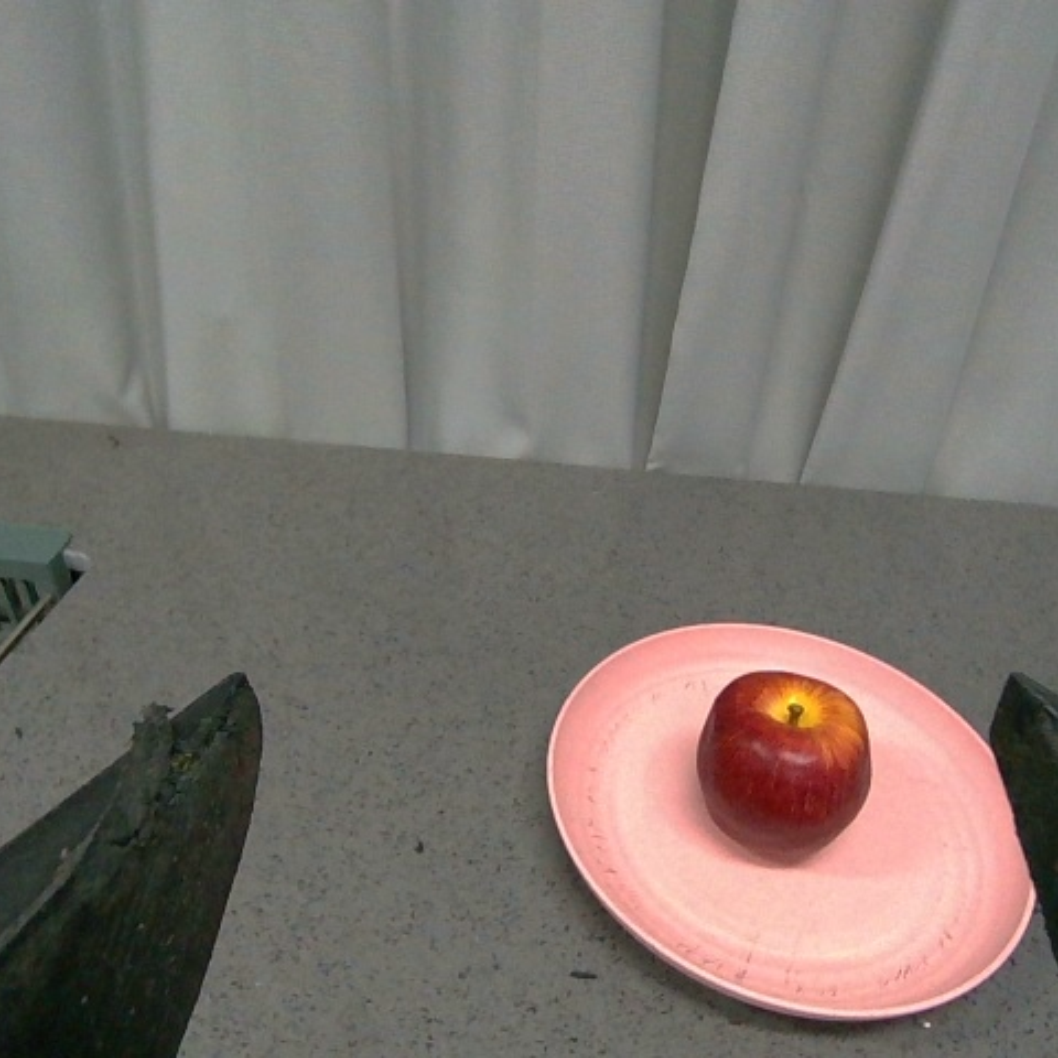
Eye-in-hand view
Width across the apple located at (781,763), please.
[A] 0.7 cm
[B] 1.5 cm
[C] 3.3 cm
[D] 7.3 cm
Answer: D
